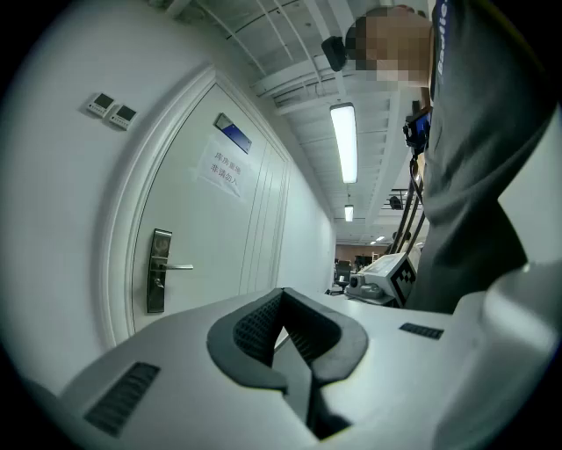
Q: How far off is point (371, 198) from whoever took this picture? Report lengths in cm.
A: Approximately 279 centimeters.
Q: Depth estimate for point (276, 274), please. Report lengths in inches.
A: 44 inches.
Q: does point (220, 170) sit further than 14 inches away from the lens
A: Yes
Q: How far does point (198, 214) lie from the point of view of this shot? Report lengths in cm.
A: 55 centimeters or so.
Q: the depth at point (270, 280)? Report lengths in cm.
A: Somewhere near 107 centimeters.
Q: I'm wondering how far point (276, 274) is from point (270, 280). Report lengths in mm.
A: About 75 millimeters.
